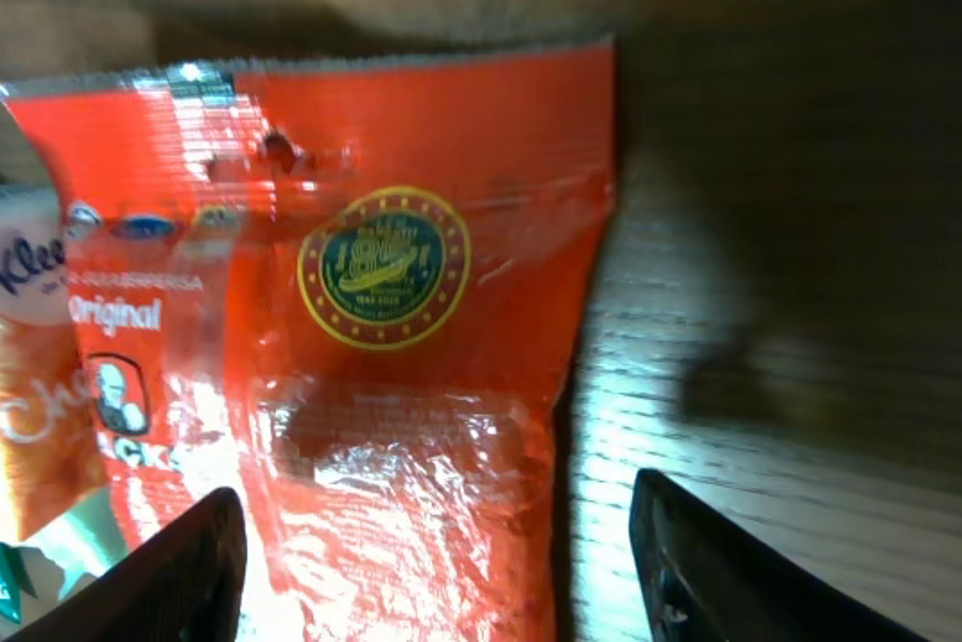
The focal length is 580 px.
How far must the jaws travel forward to reach the level of the packet at [339, 214]?
Roughly 2.7 centimetres.

Which way to the packet at [339, 214] from the tool tip, left or right?
Looks like left.

